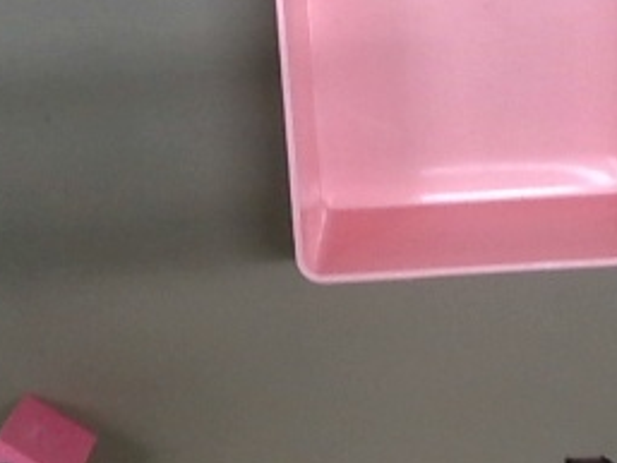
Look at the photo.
- Report the point-to-point distance between the surface at (109,442) and the surface at (510,185). I need it in cm. No need to be exact.
- 34cm
- what's the real distance the surface at (550,159) to the surface at (325,207)
I need it in cm. No need to be exact.
- 15cm
- How far is the surface at (582,339) from where the picture was taken (cm)? No need to be exact.
- 64cm
- Given 100cm, is the surface at (178,92) nearer the camera than that?
- Yes
- Distance from the surface at (582,339) to the surface at (102,89) (cm)? No need to be exact.
- 36cm
